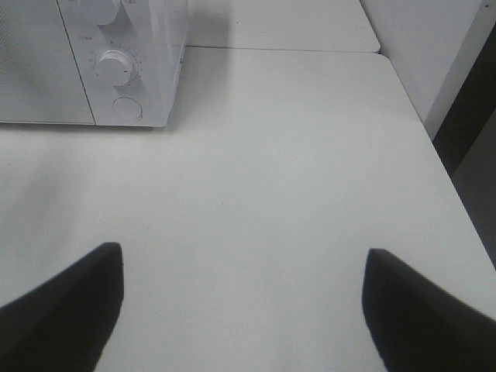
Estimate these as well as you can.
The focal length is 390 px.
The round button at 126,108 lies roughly 41.8 centimetres from the fingertips.
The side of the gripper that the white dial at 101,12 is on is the left.
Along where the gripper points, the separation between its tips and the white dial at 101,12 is 32.3 centimetres.
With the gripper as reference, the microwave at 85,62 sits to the left.
